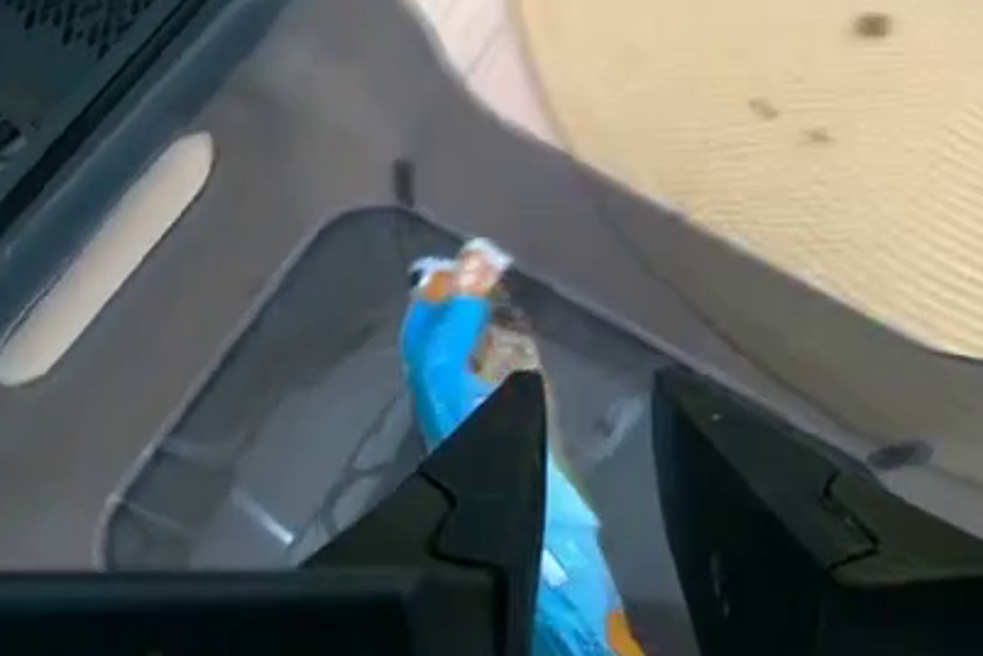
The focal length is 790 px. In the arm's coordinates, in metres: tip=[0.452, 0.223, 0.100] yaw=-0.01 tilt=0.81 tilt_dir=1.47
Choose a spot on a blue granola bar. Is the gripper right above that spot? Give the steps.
Blue granola bar: at (448, 336)
Where the gripper would land: (528, 501)
Offset right in the picture ≈ -0.021 m
Offset up in the picture ≈ 0.029 m
Picture right, in the arm's axes = (cos(yaw), sin(yaw)) = (cos(-0.01), sin(-0.01)) = (1.000, -0.010)
Picture up, in the arm's axes = (-sin(yaw), cos(yaw)) = (0.010, 1.000)
Move = offset right × picture right + offset up × picture up = -0.021 × (1.000, -0.010) + 0.029 × (0.010, 1.000) = (-0.021, 0.029) m
Target = tip + move = (0.452, 0.223) + (-0.021, 0.029) = (0.431, 0.252) m
Distance to move = √((-0.021)² + 0.029²) = 0.036 m
Lined up (within 0.02 m)? 0.036 ≥ 0.02, so no
